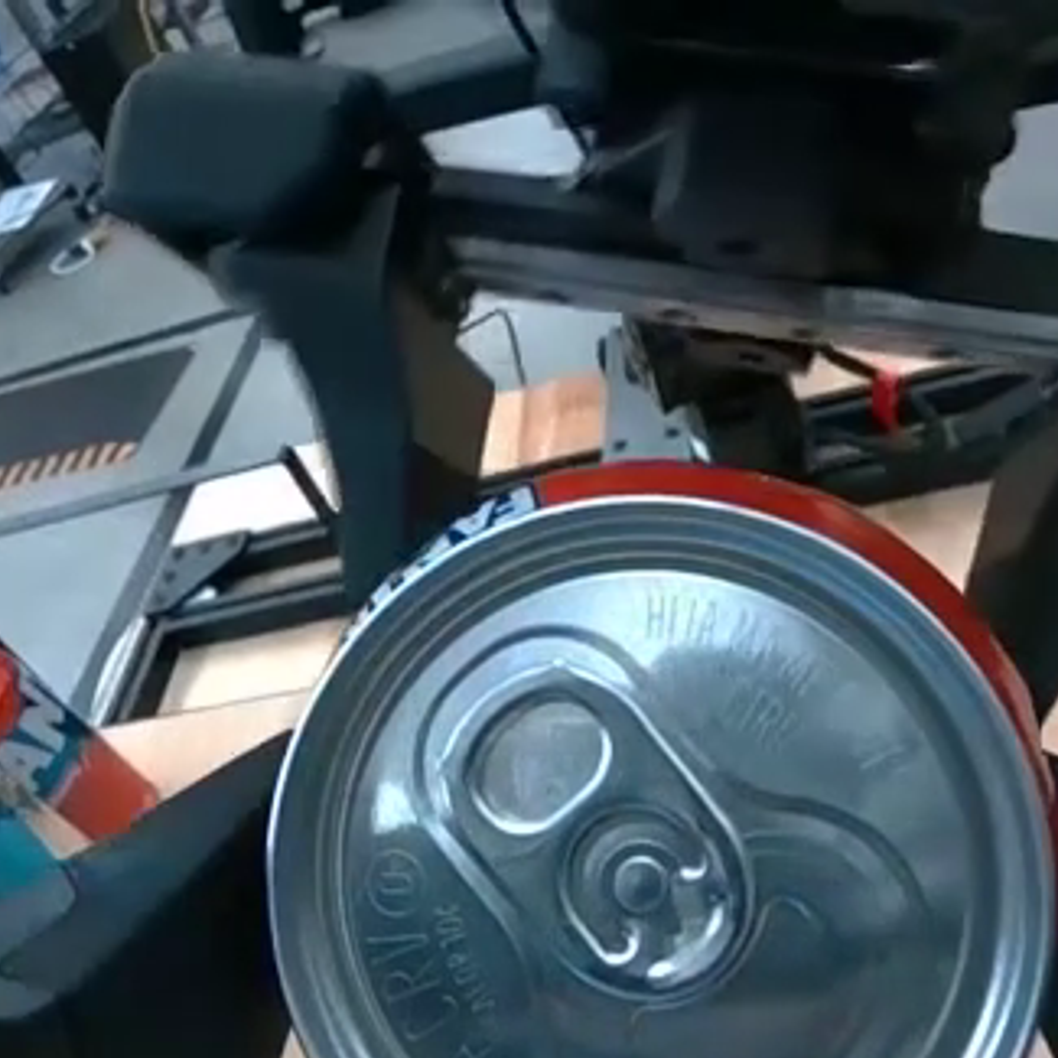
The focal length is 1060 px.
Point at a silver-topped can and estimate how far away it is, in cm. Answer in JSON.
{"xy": [665, 848], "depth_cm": 7.8}
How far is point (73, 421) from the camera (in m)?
2.90
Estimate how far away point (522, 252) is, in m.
0.16
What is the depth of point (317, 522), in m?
0.66
